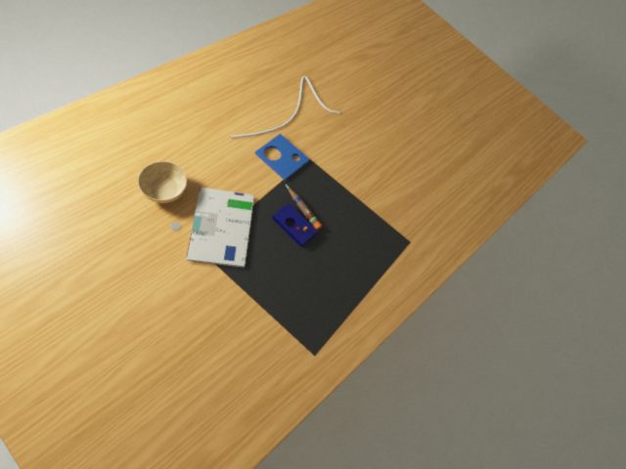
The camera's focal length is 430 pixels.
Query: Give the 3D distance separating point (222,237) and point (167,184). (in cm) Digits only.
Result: 20.0
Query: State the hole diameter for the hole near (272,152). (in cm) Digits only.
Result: 4.8
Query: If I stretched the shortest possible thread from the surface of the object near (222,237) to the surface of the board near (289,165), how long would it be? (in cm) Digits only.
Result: 9.7
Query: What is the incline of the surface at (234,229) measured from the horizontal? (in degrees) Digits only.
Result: 0
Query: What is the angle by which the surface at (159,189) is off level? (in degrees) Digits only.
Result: 0
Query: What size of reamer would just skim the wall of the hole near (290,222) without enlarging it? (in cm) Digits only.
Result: 2.7
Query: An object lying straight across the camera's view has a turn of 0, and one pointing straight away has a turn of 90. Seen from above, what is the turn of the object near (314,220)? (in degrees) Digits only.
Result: 53
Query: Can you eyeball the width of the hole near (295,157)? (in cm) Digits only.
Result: 2.5
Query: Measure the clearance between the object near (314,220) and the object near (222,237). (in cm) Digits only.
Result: 9.0
